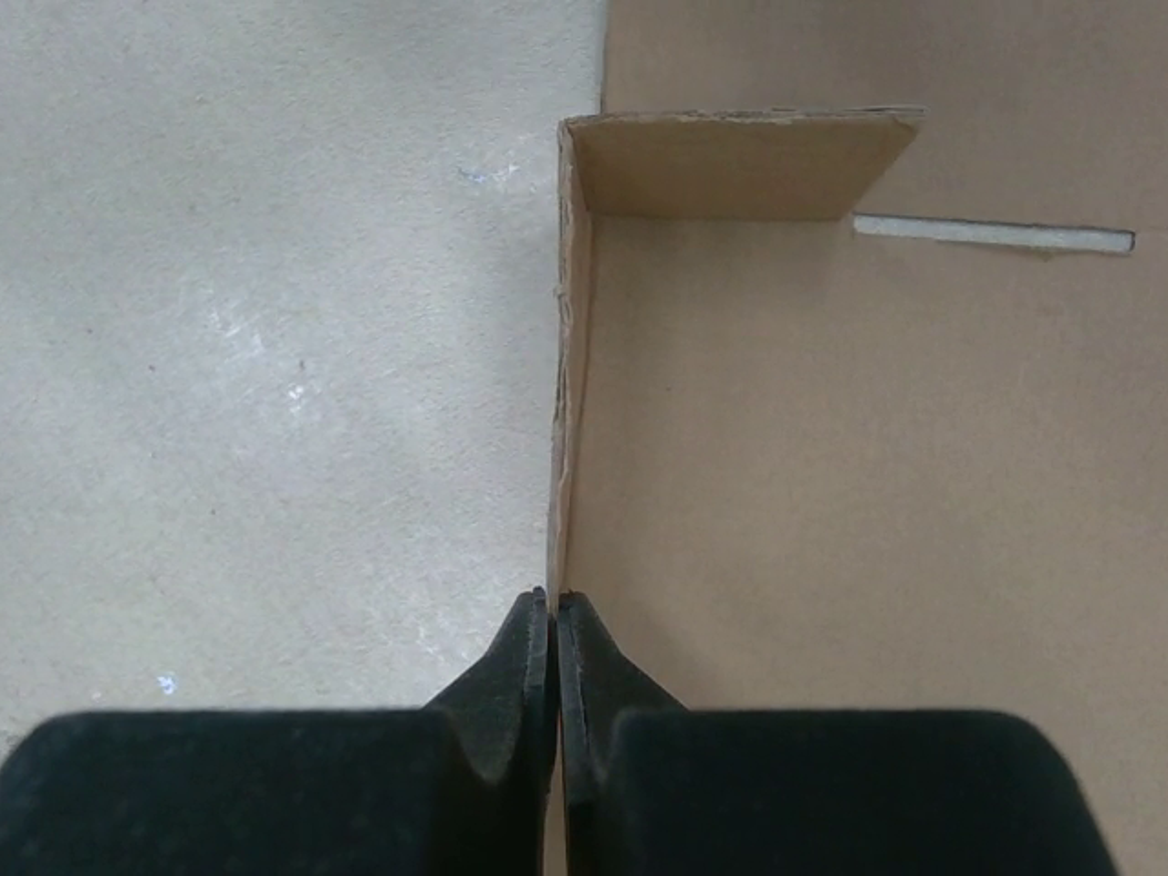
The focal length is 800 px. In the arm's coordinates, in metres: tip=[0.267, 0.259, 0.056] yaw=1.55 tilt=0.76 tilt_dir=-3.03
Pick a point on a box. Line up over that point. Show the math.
Box: at (940, 460)
Where the gripper would land: (577, 548)
Gap right in the image ≈ 0.083 m
Gap up in the image ≈ 0.022 m
Image right, in the arm's axes = (cos(yaw), sin(yaw)) = (cos(1.55), sin(1.55)) = (0.021, 1.000)
Image up, in the arm's axes = (-sin(yaw), cos(yaw)) = (-1.000, 0.021)
Move = gap right · image right + gap up · image up = 0.083 · (0.021, 1.000) + 0.022 · (-1.000, 0.021) = (-0.020, 0.083) m
Goal = tip + move = (0.267, 0.259) + (-0.020, 0.083) = (0.247, 0.342) m
Distance to move = √((-0.020)² + 0.083²) = 0.085 m
Already lined up (within 0.02 m)? 0.085 ≥ 0.02, so no
